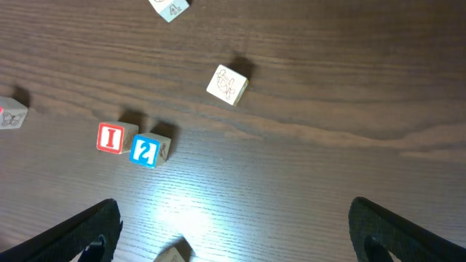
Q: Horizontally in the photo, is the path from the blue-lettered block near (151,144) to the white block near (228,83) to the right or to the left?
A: right
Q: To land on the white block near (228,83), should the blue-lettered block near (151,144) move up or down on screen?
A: up
